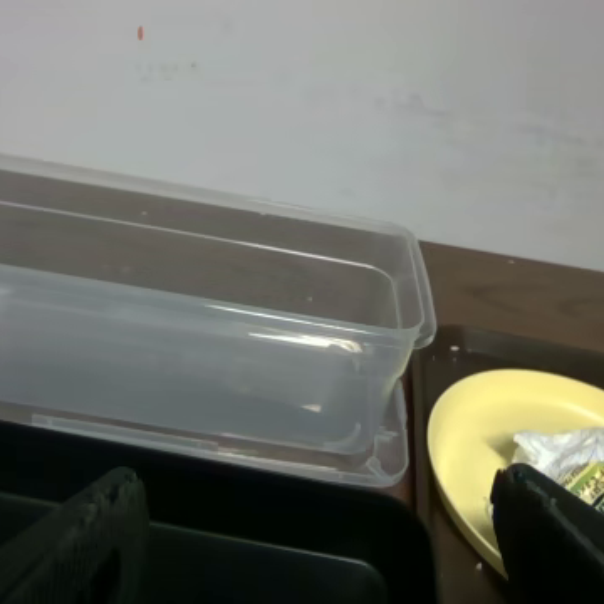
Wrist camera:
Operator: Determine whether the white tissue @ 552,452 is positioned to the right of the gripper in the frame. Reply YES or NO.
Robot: YES.
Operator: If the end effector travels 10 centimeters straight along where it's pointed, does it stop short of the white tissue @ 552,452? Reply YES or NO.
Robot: YES.
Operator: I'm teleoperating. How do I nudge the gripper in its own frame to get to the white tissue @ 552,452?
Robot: Right: 14.3 centimeters, down: 15.3 centimeters, forward: 18.4 centimeters.
